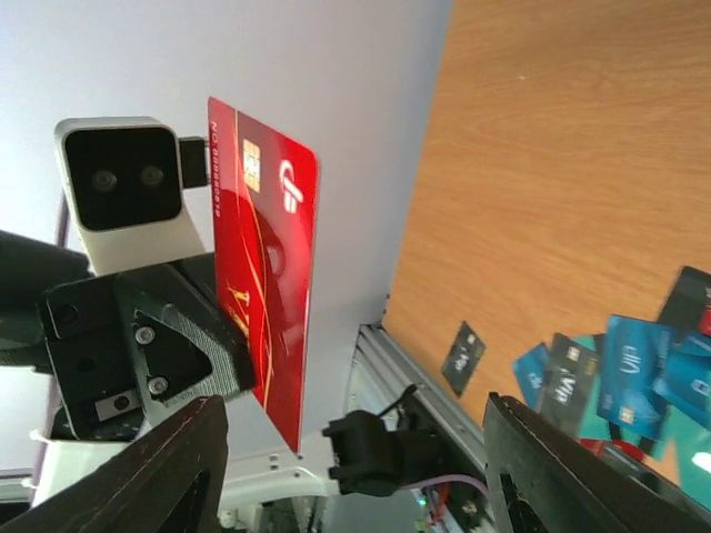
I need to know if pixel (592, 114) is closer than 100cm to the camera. Yes
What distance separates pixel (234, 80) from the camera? 64.4cm
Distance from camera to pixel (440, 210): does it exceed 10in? Yes
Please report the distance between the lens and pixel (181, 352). 17.7cm
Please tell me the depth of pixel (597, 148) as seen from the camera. 39.1cm
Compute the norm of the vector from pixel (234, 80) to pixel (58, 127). 53.0cm
